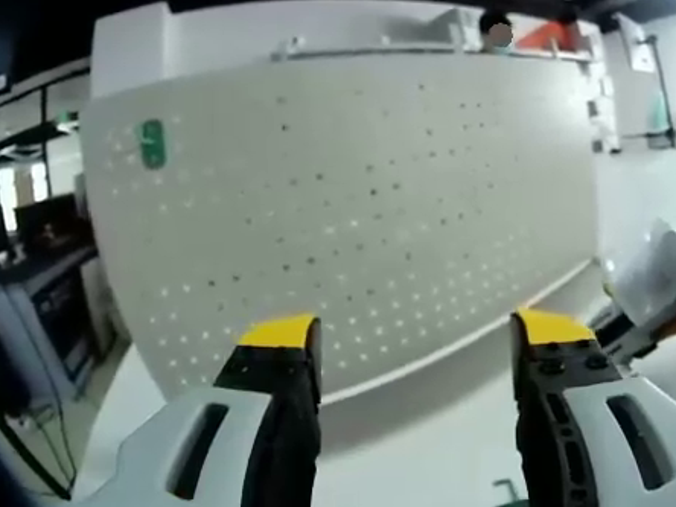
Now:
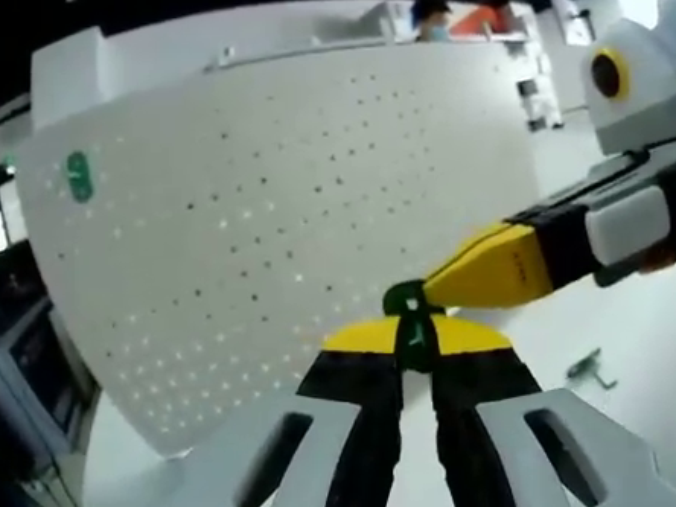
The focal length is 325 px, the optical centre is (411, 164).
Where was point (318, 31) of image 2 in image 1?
[388, 31]
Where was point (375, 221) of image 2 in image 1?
[433, 224]
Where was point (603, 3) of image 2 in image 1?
[669, 31]
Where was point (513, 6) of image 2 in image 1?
[581, 25]
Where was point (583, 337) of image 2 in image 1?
hidden
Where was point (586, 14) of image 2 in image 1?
[653, 40]
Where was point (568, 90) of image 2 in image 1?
[629, 116]
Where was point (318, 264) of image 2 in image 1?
[373, 258]
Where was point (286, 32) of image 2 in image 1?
[355, 29]
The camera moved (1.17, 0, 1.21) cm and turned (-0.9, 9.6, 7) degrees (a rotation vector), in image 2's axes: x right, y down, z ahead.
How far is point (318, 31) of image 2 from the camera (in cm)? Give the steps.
Same point in image 1: (388, 31)
Lens distortion: too large to triangulate
Depth ≈ 278.0 cm
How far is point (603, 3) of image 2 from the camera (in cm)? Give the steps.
Same point in image 1: (669, 31)
Lens distortion: too large to triangulate
Depth ≈ 428.6 cm
